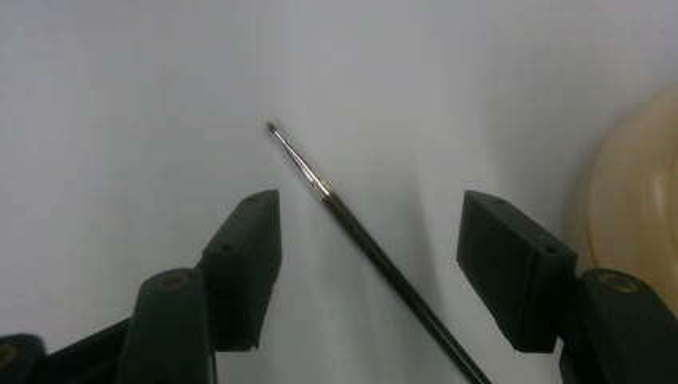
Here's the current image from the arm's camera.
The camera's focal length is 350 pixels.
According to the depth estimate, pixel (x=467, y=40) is 14 cm from the camera.
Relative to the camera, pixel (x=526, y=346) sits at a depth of 7 cm.
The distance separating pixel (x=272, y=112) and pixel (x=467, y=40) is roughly 8 cm.
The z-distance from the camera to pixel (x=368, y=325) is 13 cm.
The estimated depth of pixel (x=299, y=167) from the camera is 13 cm.
